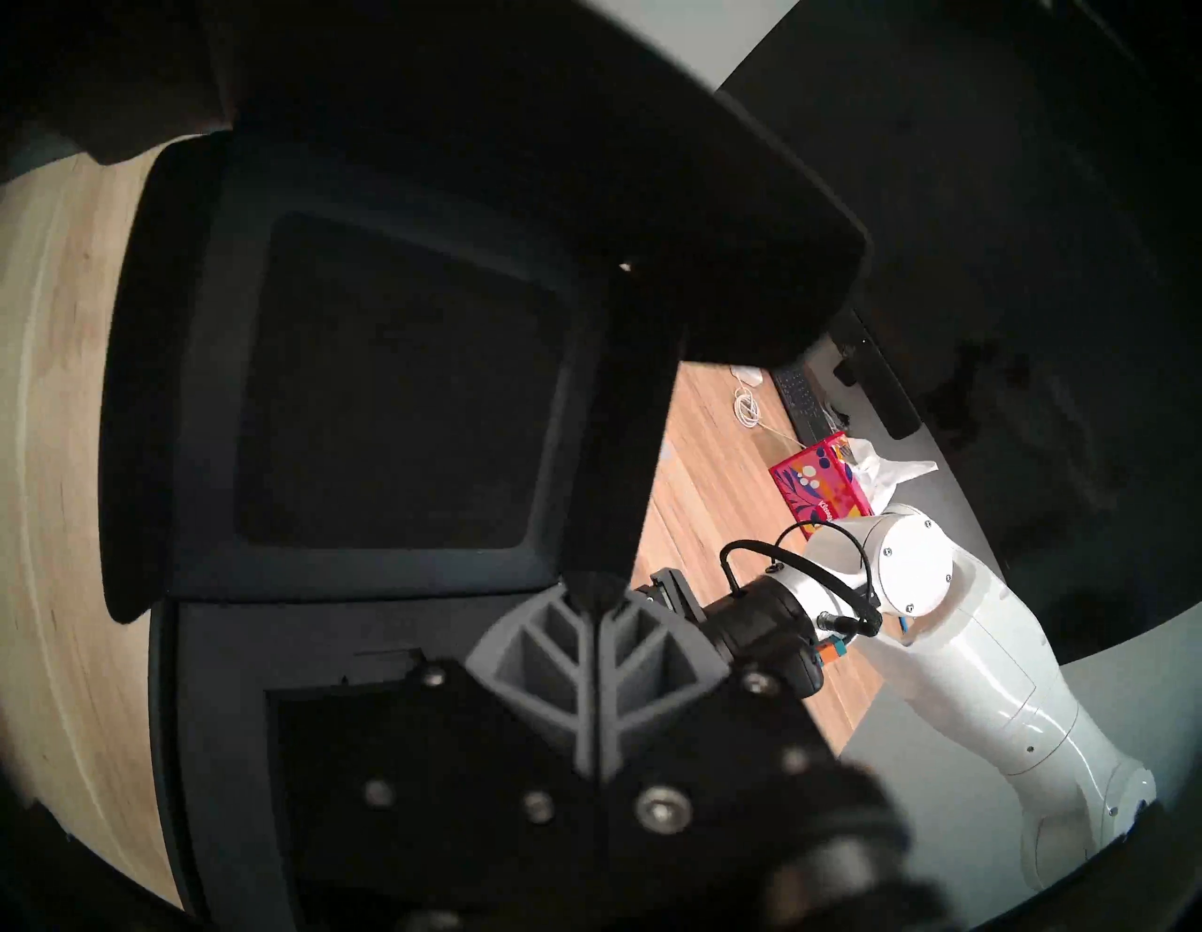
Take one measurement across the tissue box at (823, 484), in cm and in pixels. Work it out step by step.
Physical size ~ 12.3 cm
Edges: (784, 500), (852, 474)
Size in the image = sqrt((852 - 784)**2 + (500 - 474)**2) = 73 px
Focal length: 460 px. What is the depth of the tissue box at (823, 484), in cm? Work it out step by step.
Distance = focal length * physical size / size in the image = 460 * 12.3 / 73 = 77.5 cm
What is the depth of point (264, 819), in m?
0.163
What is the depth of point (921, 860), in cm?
115.7
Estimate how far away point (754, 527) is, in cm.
73.4
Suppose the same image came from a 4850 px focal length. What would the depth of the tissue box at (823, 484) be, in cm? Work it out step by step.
Distance = focal length * physical size / size in the image = 4850 * 12.3 / 73 = 817.2 cm
